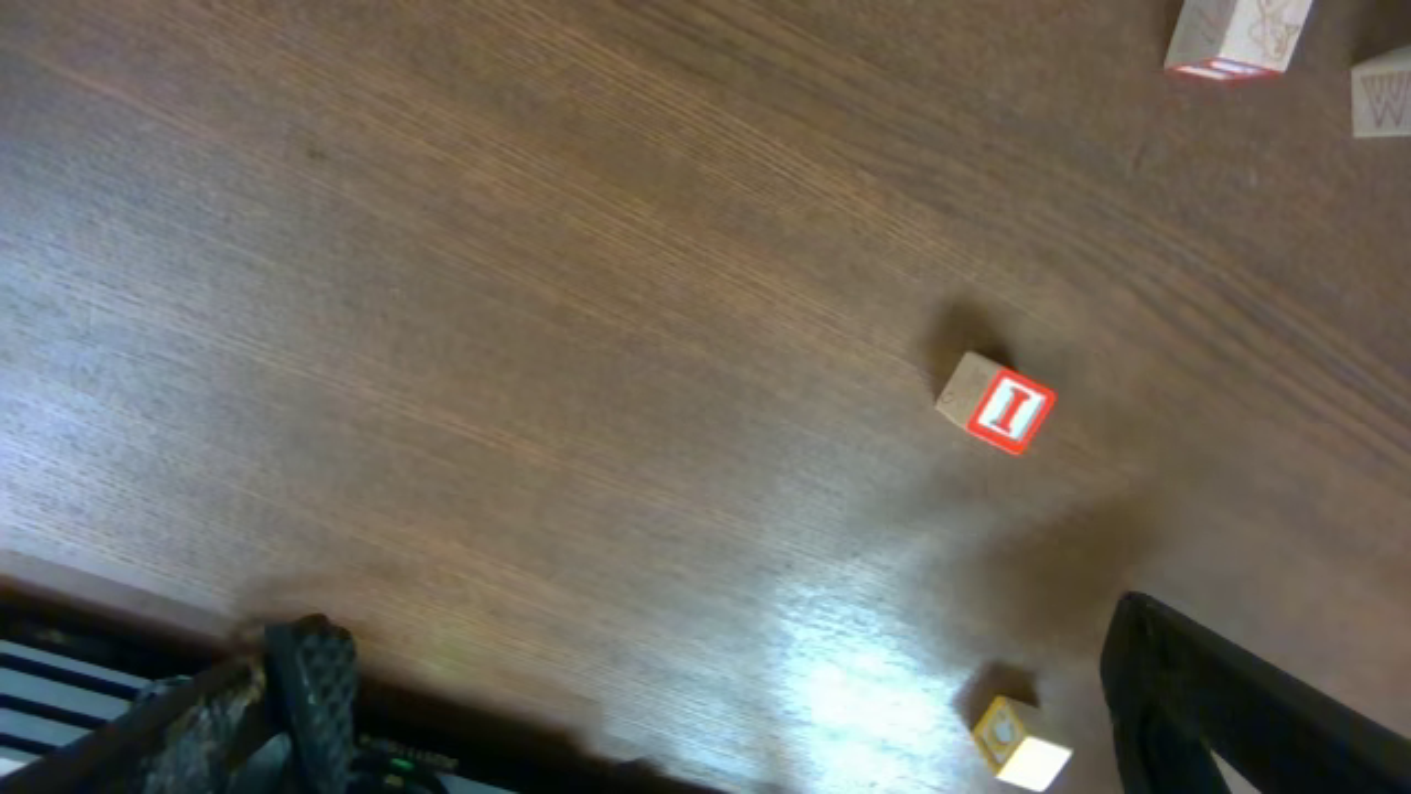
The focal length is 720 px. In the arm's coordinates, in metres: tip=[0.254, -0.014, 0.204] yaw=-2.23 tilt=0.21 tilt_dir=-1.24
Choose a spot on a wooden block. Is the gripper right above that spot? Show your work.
Wooden block: at (1237, 34)
Spot straight below the gripper: (645, 336)
Gap right in the picture ≈ 0.218 m
Gap up in the picture ≈ 0.118 m
Picture right, in the arm's axes = (cos(yaw), sin(yaw)) = (cos(-2.23), sin(-2.23)) = (-0.612, -0.790)
Picture up, in the arm's axes = (-sin(yaw), cos(yaw)) = (0.790, -0.612)
Move = gap right · picture right + gap up · picture up = 0.218 · (-0.612, -0.790) + 0.118 · (0.790, -0.612) = (-0.040, -0.244) m
New position = tip + move = (0.254, -0.014) + (-0.040, -0.244) = (0.214, -0.258) m
Distance to move = √((-0.040)² + (-0.244)²) = 0.247 m
Lined up (within 0.02 m)? 0.247 ≥ 0.02, so no
